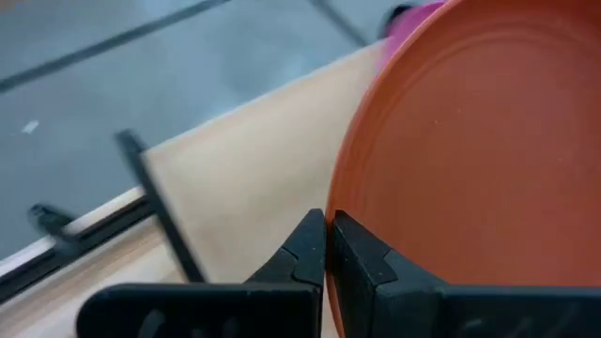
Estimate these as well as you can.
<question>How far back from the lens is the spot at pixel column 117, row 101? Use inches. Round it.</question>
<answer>about 52 inches</answer>
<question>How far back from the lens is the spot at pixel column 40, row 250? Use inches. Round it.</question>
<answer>about 13 inches</answer>
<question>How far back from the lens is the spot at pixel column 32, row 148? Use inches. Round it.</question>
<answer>about 48 inches</answer>
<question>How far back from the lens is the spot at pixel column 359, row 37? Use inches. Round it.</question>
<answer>about 60 inches</answer>
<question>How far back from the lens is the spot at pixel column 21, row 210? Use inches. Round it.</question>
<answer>about 44 inches</answer>
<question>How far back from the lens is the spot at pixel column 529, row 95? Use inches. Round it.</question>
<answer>about 5 inches</answer>
